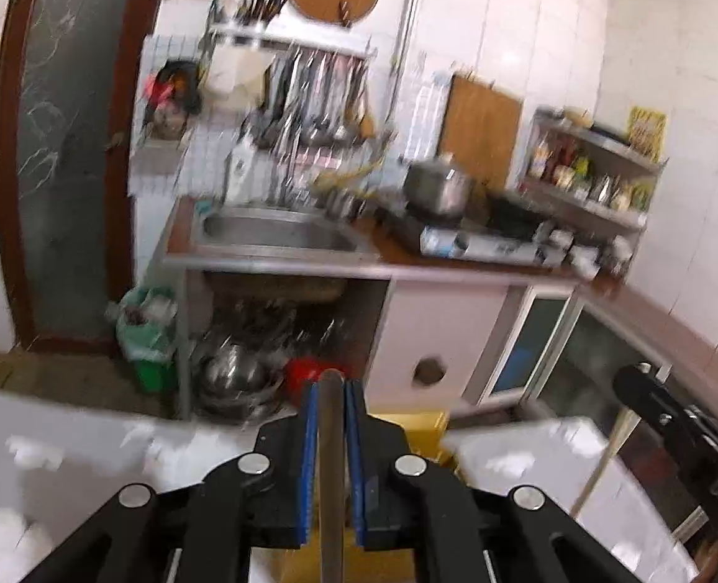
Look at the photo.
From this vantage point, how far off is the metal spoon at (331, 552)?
approx. 9.5 centimeters
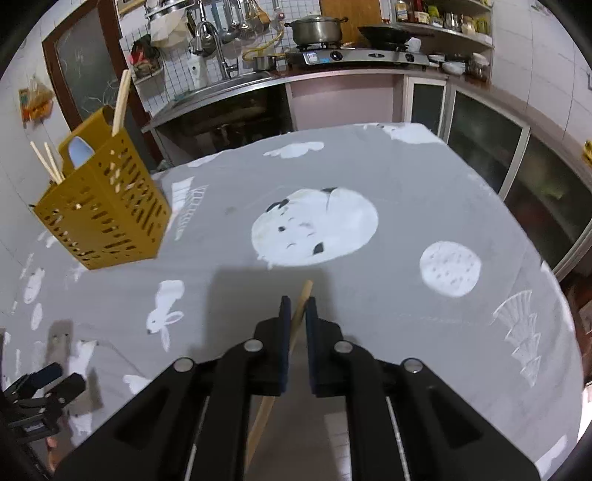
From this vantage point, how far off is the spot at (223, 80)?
approx. 100.2 centimeters
